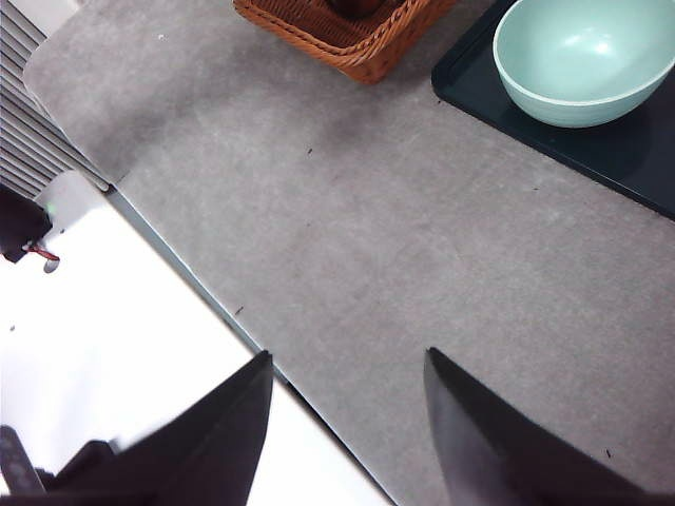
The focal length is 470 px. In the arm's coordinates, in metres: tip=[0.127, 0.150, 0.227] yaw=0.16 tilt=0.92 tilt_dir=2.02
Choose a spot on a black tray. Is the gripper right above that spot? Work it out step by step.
Black tray: at (627, 153)
Where the gripper would land: (462, 451)
Offset right in the image ≈ 0.137 m
Offset up in the image ≈ 0.193 m
Image right, in the arm's axes = (cos(yaw), sin(yaw)) = (cos(0.16), sin(0.16)) = (0.987, 0.159)
Image up, in the arm's axes = (-sin(yaw), cos(yaw)) = (-0.159, 0.987)
Move = offset right · image right + offset up · image up = 0.137 · (0.987, 0.159) + 0.193 · (-0.159, 0.987) = (0.105, 0.212) m
Goal = tip + move = (0.127, 0.150) + (0.105, 0.212) = (0.232, 0.362) m
Distance to move = √(0.105² + 0.212²) = 0.237 m
Lined up (within 0.02 m)? 0.237 ≥ 0.02, so no
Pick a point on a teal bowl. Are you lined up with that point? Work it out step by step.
Teal bowl: at (580, 62)
Where the gripper would land: (462, 451)
Offset right in the image ≈ 0.126 m
Offset up in the image ≈ 0.288 m
Image right, in the arm's axes = (cos(yaw), sin(yaw)) = (cos(0.16), sin(0.16)) = (0.987, 0.159)
Image up, in the arm's axes = (-sin(yaw), cos(yaw)) = (-0.159, 0.987)
Move = offset right · image right + offset up · image up = 0.126 · (0.987, 0.159) + 0.288 · (-0.159, 0.987) = (0.079, 0.304) m
Goal = tip + move = (0.127, 0.150) + (0.079, 0.304) = (0.206, 0.454) m
Distance to move = √(0.079² + 0.304²) = 0.314 m
Lined up (within 0.02 m)? 0.314 ≥ 0.02, so no
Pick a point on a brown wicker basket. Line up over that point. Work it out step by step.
Brown wicker basket: at (364, 47)
Where the gripper would land: (462, 451)
Offset right in the image ≈ -0.036 m
Offset up in the image ≈ 0.296 m
Image right, in the arm's axes = (cos(yaw), sin(yaw)) = (cos(0.16), sin(0.16)) = (0.987, 0.159)
Image up, in the arm's axes = (-sin(yaw), cos(yaw)) = (-0.159, 0.987)
Move = offset right · image right + offset up · image up = -0.036 · (0.987, 0.159) + 0.296 · (-0.159, 0.987) = (-0.083, 0.286) m
Goal = tip + move = (0.127, 0.150) + (-0.083, 0.286) = (0.044, 0.436) m
Distance to move = √((-0.083)² + 0.286²) = 0.298 m
Lined up to begin with (within 0.02 m)? 0.298 ≥ 0.02, so no
